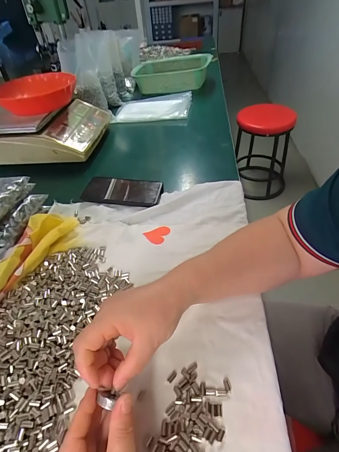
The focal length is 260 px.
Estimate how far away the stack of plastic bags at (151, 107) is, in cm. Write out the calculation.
Edge pixels: (117, 110), (191, 105)
True span parallel to the image plane ≈ 25.3 cm
Span in pixels = √((191 − 117)² + (110 − 105)²) = 74 px
Depth = focal length × true span ÷ span in pixels = 260 × 25.3 ÷ 74 = 88.9 cm
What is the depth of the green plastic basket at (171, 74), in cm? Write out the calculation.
Edge pixels: (131, 74), (209, 64)
True span parallel to the image plane ≈ 30.9 cm
Span in pixels = √((209 − 131)² + (74 − 64)²) = 79 px
Depth = focal length × true span ÷ span in pixels = 260 × 30.9 ÷ 79 = 101.7 cm
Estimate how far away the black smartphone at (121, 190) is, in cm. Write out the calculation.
Edge pixels: (83, 190), (160, 196)
True span parallel to the image plane ≈ 16.3 cm
Span in pixels = √((160 − 83)² + (196 − 190)²) = 77 px
Depth = focal length × true span ÷ span in pixels = 260 × 16.3 ÷ 77 = 55.0 cm
